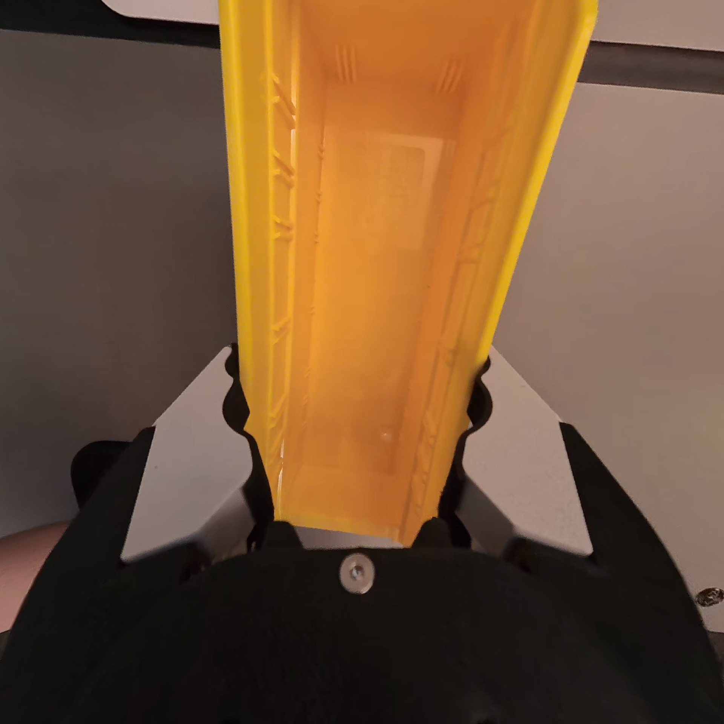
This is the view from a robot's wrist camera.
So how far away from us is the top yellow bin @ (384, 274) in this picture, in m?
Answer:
0.205
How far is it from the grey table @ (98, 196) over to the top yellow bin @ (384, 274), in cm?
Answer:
26.7
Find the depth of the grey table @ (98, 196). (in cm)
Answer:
26.6
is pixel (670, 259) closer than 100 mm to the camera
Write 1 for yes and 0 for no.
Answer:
0
